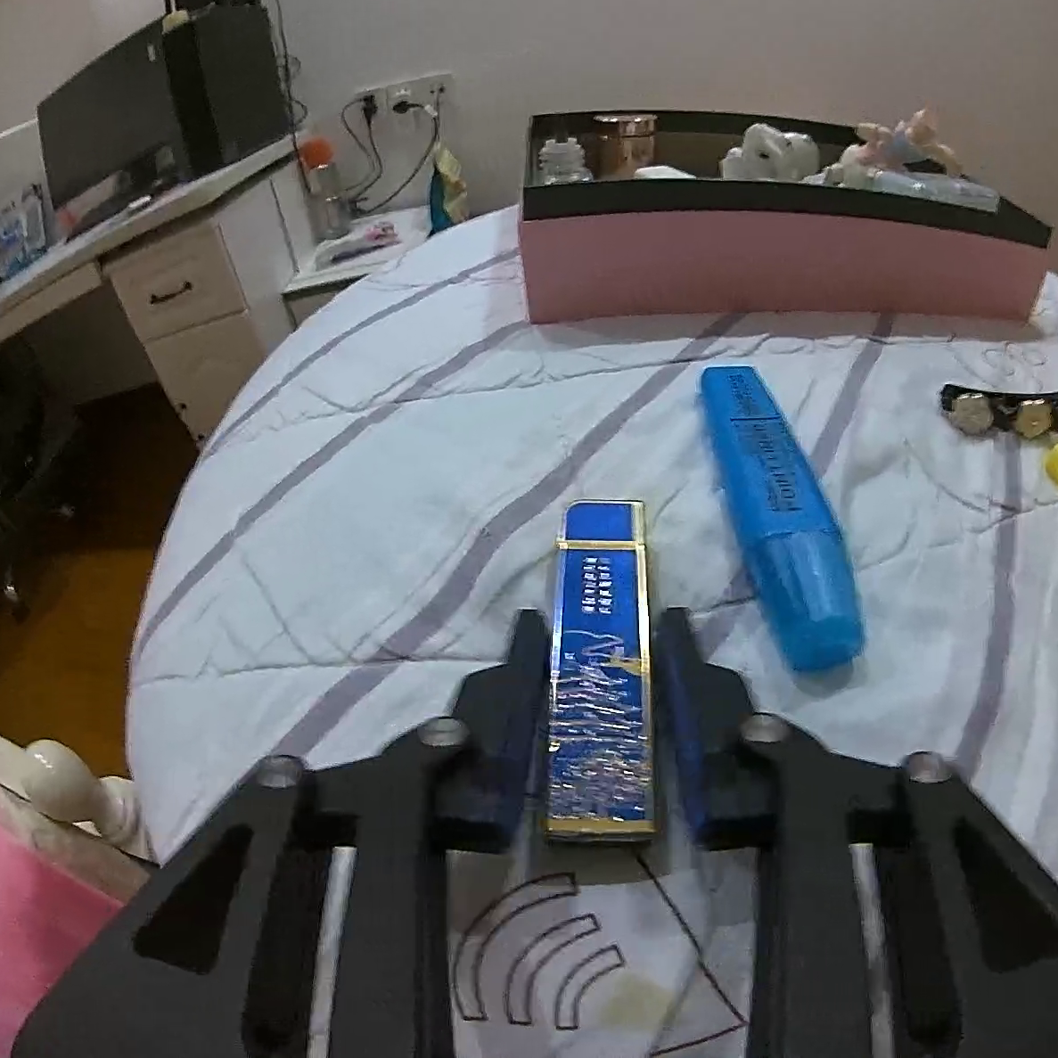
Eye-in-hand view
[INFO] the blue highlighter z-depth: 0.125 m
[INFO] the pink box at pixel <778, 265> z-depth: 0.207 m
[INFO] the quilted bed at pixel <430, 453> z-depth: 0.161 m
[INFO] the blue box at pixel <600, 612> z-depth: 0.111 m
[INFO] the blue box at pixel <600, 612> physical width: 0.019 m
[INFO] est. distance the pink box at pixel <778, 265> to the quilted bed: 0.157 m
